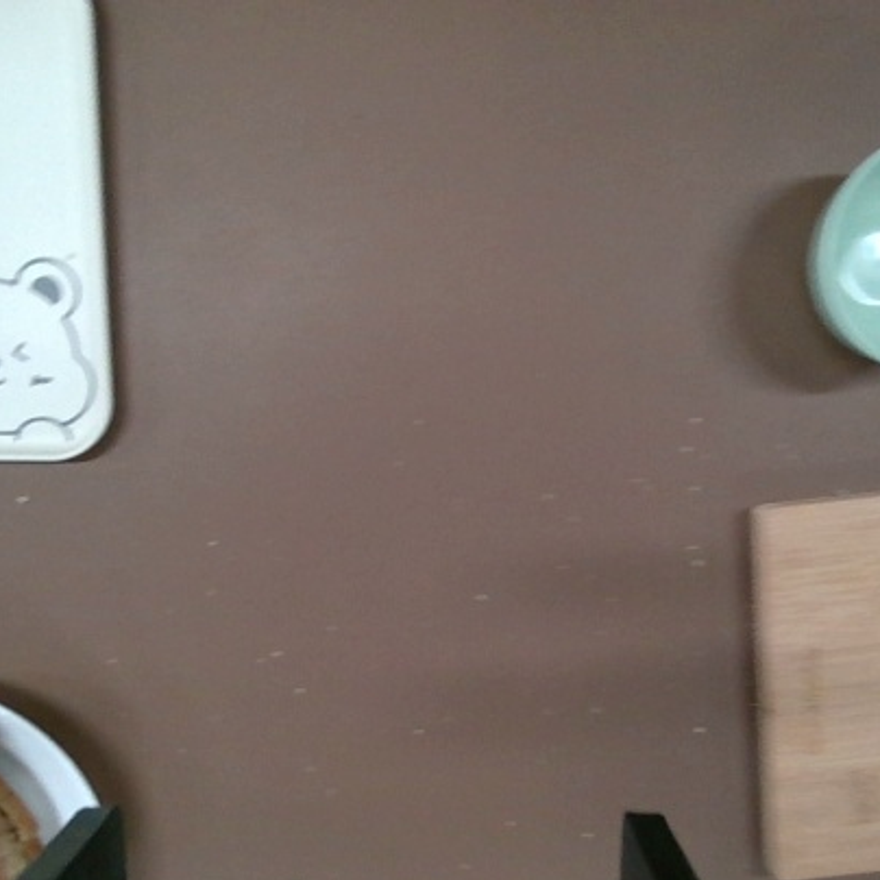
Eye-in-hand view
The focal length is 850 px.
Question: How far into the scene is the plate at (x=18, y=750), counting from the camera? Tell me briefly.
Answer: The depth is 490 mm.

Question: From the jaws, how far left or right is the plate at (x=18, y=750)? Tell me briefly.
Answer: 231 mm left, more or less.

